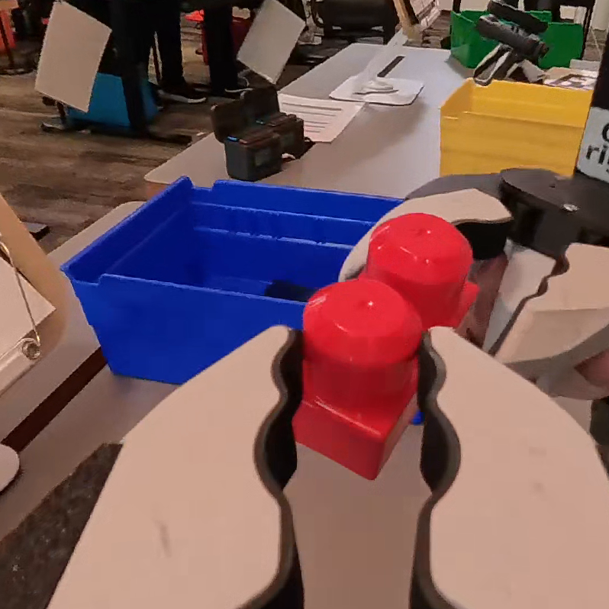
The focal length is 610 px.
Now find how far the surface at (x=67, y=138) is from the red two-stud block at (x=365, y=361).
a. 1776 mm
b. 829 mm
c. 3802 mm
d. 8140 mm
c
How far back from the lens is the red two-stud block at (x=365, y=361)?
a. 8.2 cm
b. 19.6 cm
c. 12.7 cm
c
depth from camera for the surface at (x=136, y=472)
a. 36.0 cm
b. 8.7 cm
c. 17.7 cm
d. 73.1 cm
b
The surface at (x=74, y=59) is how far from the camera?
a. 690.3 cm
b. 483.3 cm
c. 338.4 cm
c
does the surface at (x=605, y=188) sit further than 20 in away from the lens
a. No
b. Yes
a
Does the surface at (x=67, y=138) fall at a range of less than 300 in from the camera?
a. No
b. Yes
b
